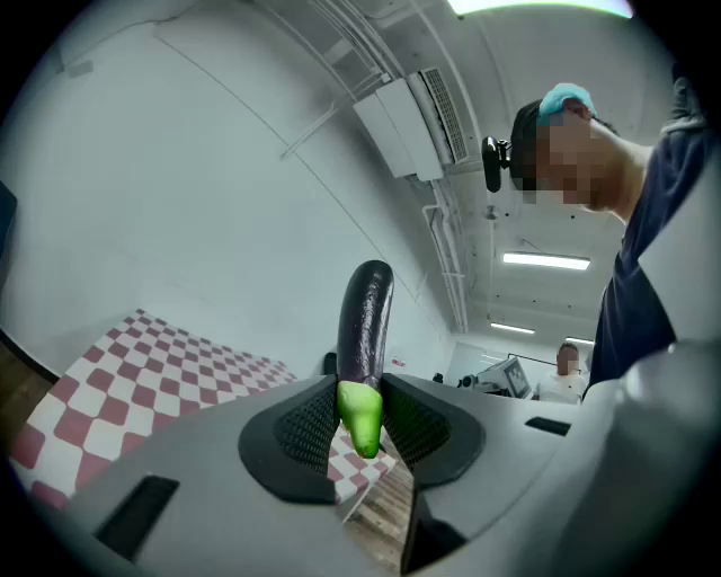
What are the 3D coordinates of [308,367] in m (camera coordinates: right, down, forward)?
(-0.448, 0.680, 1.348)

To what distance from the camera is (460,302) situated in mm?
3288

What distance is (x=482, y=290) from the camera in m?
3.876

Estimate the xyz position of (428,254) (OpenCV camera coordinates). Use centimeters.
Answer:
(120.8, -61.5, 285.7)

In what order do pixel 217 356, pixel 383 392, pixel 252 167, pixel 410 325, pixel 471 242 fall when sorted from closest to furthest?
pixel 383 392 < pixel 217 356 < pixel 252 167 < pixel 410 325 < pixel 471 242

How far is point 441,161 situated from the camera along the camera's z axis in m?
1.345

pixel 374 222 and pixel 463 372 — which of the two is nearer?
pixel 374 222

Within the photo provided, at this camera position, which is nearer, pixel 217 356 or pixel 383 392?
pixel 383 392

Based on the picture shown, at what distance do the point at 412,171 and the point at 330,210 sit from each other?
0.977m

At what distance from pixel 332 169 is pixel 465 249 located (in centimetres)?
243.4

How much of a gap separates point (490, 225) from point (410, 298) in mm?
1482

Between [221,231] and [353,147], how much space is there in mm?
1470

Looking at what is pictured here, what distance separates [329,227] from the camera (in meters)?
1.365

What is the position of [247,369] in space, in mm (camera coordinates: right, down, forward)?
(-608, 433, 768)

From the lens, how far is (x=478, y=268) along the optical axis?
3410 mm

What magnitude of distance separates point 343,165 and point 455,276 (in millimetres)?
2357

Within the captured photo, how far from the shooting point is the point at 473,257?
320.6 cm

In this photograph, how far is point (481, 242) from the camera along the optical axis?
278.5 cm

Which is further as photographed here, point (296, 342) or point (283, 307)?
point (296, 342)

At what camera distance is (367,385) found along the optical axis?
0.099 metres

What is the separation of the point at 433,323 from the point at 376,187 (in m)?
2.911

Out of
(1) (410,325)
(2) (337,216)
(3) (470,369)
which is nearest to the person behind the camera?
(2) (337,216)

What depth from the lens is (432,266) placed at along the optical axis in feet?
9.928
